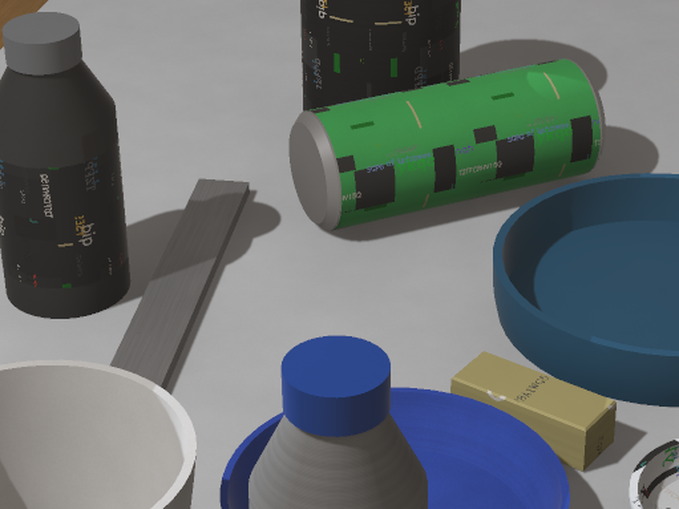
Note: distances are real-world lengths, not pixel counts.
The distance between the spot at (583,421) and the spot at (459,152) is 17.9 cm.
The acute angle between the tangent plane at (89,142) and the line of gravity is 0°.
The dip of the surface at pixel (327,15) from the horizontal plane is 90°.
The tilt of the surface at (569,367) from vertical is 8°.
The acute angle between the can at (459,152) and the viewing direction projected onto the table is 68°.
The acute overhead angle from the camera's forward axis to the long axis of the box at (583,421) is 53°.
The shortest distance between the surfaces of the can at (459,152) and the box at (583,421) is 11.8 cm.
